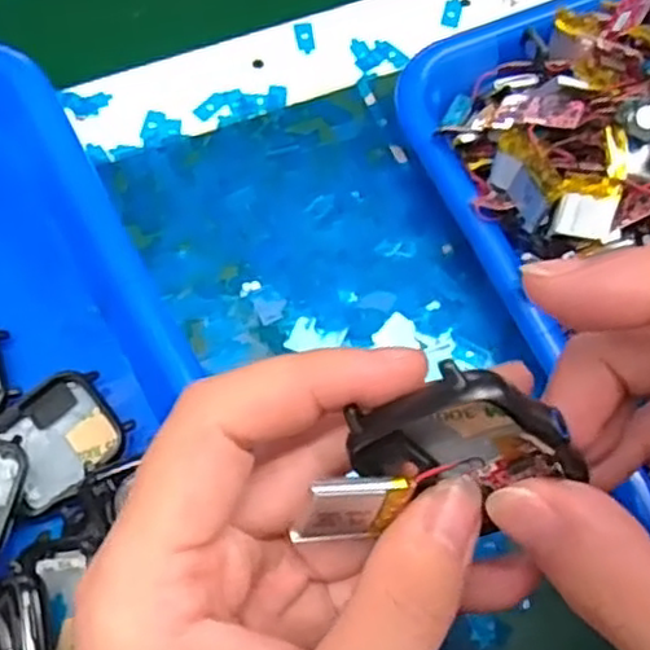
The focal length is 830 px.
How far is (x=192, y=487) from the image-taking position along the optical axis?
15.6cm

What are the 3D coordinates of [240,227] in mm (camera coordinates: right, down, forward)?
(-33, -38, 325)

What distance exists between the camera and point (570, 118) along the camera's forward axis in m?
0.286

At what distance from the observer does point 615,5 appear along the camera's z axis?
12.46 inches

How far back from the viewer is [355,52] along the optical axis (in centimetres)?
35.8

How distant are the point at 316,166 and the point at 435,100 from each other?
5.4 cm

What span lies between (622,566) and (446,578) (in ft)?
0.111

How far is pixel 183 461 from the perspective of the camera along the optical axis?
6.14 inches

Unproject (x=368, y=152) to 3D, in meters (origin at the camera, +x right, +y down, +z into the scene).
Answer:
(0.018, -0.071, 0.341)

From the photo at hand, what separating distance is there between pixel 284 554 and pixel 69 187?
17.4 centimetres

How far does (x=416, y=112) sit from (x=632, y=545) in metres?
0.203

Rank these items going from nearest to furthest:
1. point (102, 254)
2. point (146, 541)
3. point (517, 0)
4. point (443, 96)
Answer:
1. point (146, 541)
2. point (102, 254)
3. point (443, 96)
4. point (517, 0)

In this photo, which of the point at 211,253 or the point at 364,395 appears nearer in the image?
the point at 364,395

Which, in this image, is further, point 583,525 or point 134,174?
point 134,174

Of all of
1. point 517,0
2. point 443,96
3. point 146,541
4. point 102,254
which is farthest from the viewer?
point 517,0

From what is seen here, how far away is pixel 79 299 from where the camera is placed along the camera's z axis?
308 millimetres

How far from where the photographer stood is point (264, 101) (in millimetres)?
346

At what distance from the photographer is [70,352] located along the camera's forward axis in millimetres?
300

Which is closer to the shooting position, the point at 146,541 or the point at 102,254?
the point at 146,541

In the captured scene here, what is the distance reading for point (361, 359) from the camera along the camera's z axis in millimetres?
160

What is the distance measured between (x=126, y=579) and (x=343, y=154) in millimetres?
223

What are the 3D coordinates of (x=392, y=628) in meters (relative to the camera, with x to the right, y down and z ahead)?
(0.013, 0.058, 0.157)

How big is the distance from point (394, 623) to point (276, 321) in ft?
0.548
